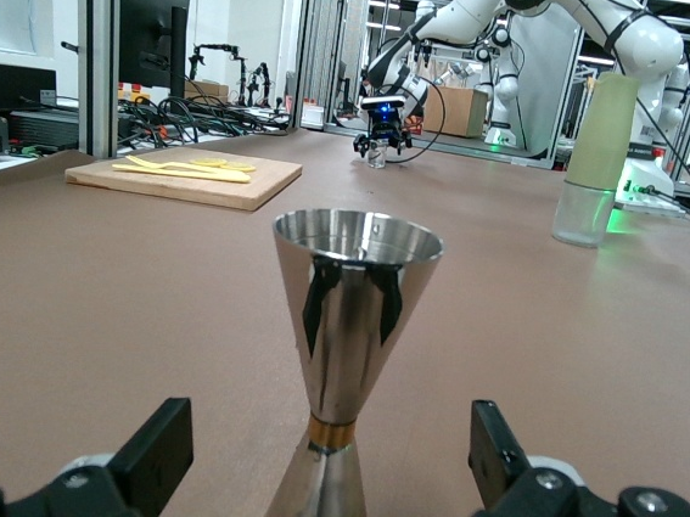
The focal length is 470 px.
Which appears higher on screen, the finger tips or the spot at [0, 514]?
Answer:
In the image, the finger tips appear higher than the spot at [0, 514].
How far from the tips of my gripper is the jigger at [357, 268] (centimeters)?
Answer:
7.8 centimeters, roughly.
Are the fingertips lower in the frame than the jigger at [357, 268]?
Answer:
Yes.
